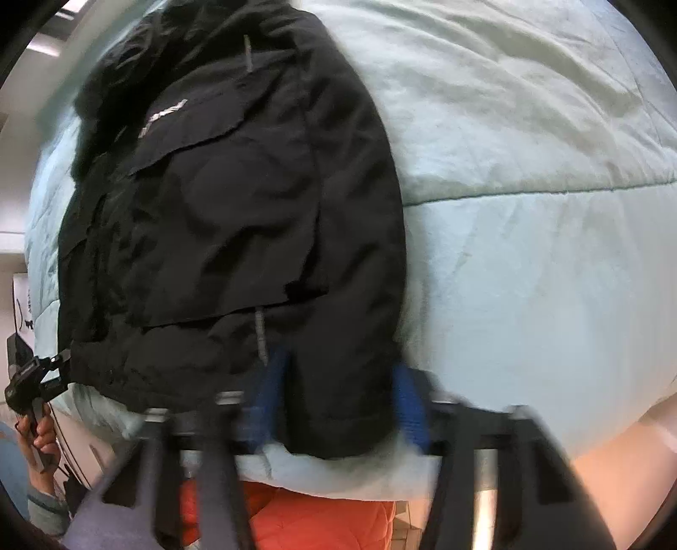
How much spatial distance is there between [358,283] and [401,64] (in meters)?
0.164

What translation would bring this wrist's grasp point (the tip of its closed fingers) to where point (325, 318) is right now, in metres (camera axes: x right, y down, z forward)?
(-0.007, -0.018, -0.003)

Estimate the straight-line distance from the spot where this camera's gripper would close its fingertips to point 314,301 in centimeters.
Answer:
2.9

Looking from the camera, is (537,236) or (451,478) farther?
(537,236)

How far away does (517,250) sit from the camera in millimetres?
123

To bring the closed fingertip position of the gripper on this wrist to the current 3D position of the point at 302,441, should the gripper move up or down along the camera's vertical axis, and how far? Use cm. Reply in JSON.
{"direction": "down", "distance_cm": 4.7}

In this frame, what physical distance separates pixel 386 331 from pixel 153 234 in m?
0.183

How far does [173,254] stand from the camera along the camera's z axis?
6.36 inches

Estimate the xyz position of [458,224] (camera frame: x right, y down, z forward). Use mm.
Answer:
(68, -32, 136)

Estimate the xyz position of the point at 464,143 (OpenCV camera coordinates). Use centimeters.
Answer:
(7.7, -8.4, 13.1)

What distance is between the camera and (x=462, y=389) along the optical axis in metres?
0.129

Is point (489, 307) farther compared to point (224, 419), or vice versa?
point (489, 307)

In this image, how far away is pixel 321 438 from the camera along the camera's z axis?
11.4 centimetres

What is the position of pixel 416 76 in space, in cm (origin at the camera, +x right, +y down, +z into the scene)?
(5.5, -14.3, 13.7)

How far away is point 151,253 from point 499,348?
249 mm

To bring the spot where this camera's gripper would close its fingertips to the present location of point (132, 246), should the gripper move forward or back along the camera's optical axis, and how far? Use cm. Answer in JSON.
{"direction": "forward", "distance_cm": 4.2}

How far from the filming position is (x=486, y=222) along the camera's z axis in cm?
13.0

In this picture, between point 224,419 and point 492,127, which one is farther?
point 492,127

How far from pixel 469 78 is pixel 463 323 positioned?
6.50 inches

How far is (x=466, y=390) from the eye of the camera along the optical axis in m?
0.128

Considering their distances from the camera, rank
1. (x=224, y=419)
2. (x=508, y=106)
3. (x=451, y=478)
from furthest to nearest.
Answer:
1. (x=508, y=106)
2. (x=224, y=419)
3. (x=451, y=478)

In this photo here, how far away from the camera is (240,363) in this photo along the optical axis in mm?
143

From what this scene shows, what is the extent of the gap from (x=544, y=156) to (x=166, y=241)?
0.881 feet

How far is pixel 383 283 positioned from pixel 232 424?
8.8cm

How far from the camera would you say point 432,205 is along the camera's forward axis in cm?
14.0

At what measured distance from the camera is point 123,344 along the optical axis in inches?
6.56

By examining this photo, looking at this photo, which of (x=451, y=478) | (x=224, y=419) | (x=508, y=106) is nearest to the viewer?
(x=451, y=478)
